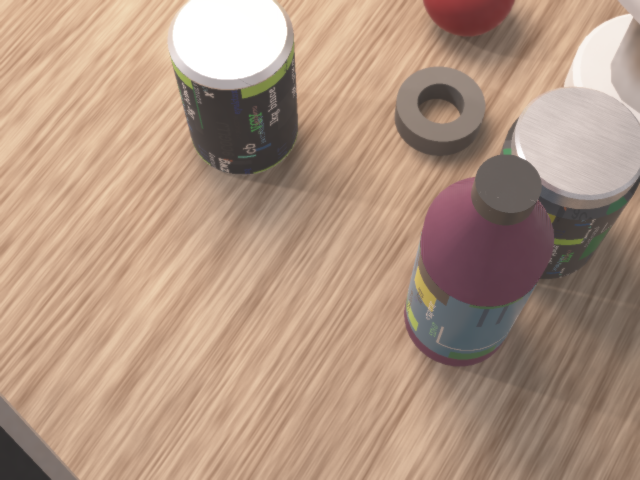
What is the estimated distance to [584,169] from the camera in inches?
19.04

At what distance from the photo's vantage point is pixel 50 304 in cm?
57.2

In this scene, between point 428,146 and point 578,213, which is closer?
point 578,213

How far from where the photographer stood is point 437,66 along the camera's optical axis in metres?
0.62

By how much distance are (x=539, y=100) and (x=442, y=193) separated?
0.09m

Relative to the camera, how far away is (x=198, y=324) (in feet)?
1.86

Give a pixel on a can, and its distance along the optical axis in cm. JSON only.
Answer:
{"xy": [236, 81], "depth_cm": 51.2}

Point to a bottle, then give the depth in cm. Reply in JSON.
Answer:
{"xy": [478, 262], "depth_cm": 43.3}

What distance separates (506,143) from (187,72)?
0.19 m

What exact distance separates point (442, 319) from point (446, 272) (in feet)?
0.18

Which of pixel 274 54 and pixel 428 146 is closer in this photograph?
pixel 274 54

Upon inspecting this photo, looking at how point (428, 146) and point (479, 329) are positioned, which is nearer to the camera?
point (479, 329)

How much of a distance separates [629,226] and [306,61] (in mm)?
251

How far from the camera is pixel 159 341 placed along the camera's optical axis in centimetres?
56.2

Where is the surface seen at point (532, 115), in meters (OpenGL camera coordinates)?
(0.117, 0.069, -0.498)

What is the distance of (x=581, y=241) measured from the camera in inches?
20.52

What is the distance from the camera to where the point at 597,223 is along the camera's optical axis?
50.2cm

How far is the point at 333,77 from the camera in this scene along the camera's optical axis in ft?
2.11

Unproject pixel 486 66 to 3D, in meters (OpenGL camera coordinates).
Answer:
(0.119, 0.124, -0.647)
